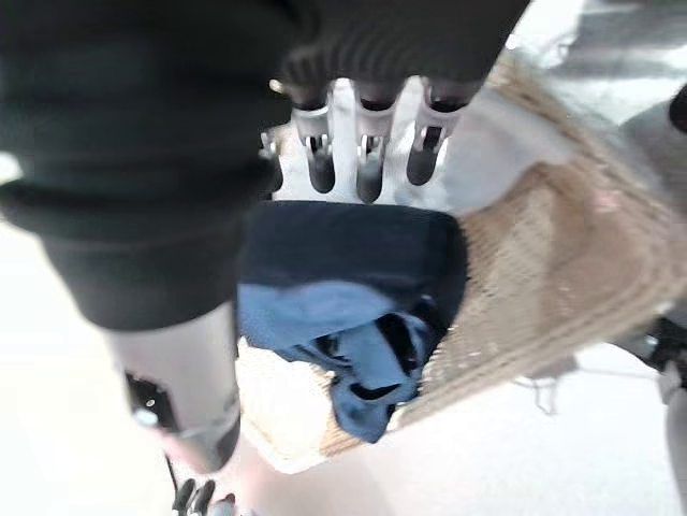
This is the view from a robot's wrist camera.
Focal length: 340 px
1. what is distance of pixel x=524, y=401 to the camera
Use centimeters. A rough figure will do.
Pixel x=524, y=401 is at a depth of 63 centimeters.
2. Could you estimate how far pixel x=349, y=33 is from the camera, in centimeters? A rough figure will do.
The z-distance from the camera to pixel x=349, y=33 is 6 centimeters.
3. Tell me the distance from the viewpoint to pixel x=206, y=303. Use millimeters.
The distance between the lens and pixel x=206, y=303 is 64 millimeters.
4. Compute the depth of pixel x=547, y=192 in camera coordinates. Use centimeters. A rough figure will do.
Pixel x=547, y=192 lies at roughly 25 centimeters from the camera.
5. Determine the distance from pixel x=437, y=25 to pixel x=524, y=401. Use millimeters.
Going straight from pixel x=437, y=25 to pixel x=524, y=401 covers 725 millimeters.
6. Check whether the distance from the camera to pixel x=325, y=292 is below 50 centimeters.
Yep
